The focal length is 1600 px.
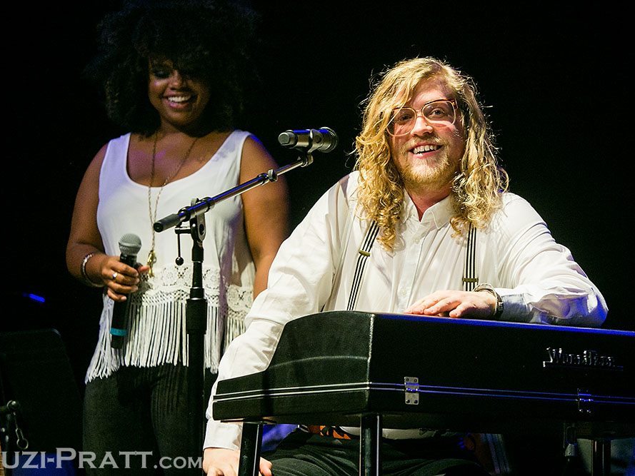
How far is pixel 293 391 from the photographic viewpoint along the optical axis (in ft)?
10.4

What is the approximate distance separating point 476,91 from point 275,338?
5.36 ft

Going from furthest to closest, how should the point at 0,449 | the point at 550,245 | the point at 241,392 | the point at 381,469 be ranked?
1. the point at 0,449
2. the point at 550,245
3. the point at 241,392
4. the point at 381,469

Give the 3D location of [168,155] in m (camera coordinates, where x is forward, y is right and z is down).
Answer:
(6.87, -0.64, -0.36)

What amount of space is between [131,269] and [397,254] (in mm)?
1584

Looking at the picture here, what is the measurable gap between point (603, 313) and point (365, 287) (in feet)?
2.87

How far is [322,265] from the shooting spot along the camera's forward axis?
15.6ft

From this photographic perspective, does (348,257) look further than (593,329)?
Yes

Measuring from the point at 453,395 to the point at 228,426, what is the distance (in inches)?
54.6

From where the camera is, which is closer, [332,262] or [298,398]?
[298,398]

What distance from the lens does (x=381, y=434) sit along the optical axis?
2.94 metres

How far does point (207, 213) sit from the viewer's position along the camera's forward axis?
6.50 metres

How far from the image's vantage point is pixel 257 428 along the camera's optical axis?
3.79m

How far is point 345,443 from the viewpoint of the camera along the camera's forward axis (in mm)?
4273

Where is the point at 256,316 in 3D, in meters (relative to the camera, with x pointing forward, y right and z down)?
(4.56, -0.18, 0.22)

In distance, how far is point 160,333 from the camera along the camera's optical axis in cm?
618

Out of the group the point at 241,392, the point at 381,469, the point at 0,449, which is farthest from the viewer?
the point at 0,449

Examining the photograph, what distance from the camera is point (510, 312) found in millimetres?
3708

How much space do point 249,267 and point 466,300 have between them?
313 centimetres

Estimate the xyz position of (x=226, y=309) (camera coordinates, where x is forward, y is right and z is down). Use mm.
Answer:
(6393, -366, 286)

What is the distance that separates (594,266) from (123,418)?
193 centimetres

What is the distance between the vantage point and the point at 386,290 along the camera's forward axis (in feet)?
15.4

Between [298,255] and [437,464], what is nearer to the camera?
[437,464]
